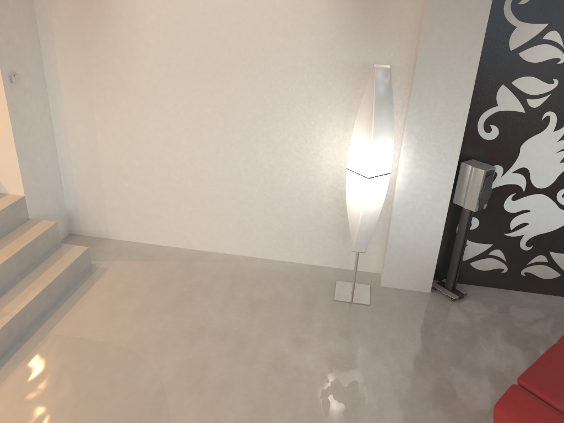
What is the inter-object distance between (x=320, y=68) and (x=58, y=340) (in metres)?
2.64

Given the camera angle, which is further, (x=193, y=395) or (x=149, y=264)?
(x=149, y=264)

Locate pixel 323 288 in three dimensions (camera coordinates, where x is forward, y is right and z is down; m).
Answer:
(3.98, 0.33, 0.63)

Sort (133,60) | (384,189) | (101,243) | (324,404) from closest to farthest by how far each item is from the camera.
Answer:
(324,404), (384,189), (133,60), (101,243)

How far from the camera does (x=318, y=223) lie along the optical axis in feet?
13.6

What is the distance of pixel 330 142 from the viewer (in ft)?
12.5

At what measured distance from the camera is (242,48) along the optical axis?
364 cm

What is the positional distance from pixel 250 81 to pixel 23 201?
6.71 ft

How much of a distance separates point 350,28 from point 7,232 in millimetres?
2986

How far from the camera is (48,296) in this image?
352 cm

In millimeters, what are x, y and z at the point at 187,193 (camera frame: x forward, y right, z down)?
(4220, -816, -159)

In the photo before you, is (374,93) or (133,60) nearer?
(374,93)

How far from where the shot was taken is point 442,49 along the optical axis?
3226 millimetres

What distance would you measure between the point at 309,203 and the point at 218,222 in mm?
834

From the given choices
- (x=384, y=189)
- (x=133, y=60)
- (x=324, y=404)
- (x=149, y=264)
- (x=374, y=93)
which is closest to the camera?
(x=324, y=404)

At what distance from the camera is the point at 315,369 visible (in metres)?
3.14

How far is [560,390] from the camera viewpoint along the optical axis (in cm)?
207

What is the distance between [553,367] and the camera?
219 cm

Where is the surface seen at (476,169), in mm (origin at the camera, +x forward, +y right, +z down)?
(3479, 1383, -300)

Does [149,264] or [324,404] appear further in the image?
[149,264]

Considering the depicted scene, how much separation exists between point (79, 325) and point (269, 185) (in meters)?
1.78

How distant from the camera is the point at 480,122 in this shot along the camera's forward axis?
3.57m

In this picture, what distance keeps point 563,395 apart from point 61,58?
4.01 m
